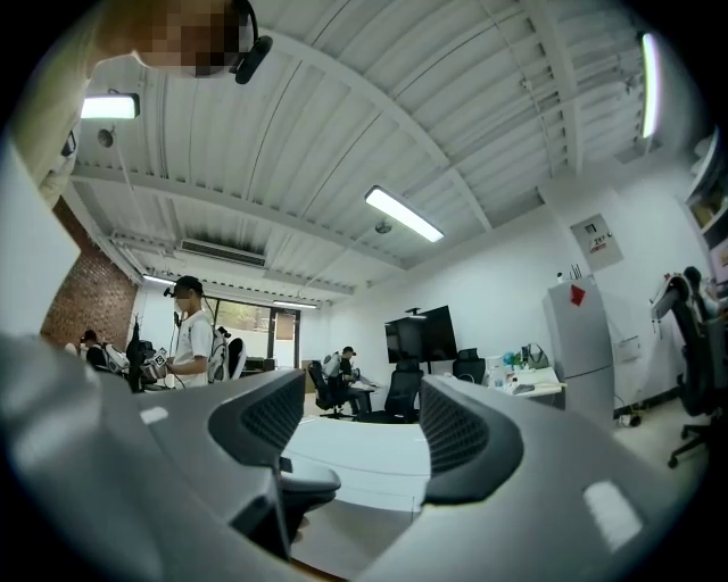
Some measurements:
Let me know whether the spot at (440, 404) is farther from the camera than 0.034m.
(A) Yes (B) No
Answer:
A
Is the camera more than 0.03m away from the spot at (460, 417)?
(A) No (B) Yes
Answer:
B
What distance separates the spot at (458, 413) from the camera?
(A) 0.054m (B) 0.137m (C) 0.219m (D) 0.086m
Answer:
A
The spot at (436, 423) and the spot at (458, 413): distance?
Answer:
0.020m
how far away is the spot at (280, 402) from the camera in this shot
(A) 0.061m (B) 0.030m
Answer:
A
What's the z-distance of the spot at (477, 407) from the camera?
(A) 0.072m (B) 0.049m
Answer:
B
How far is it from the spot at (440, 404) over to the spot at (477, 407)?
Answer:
0.020m
